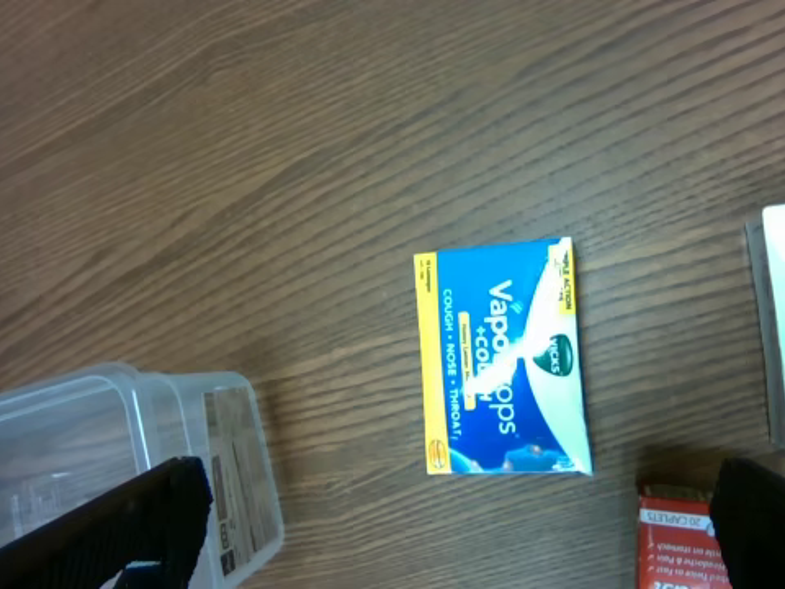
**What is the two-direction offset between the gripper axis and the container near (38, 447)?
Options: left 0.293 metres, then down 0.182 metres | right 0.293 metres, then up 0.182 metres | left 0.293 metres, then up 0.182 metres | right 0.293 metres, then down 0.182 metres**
left 0.293 metres, then down 0.182 metres

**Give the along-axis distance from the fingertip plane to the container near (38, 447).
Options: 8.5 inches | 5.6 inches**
8.5 inches

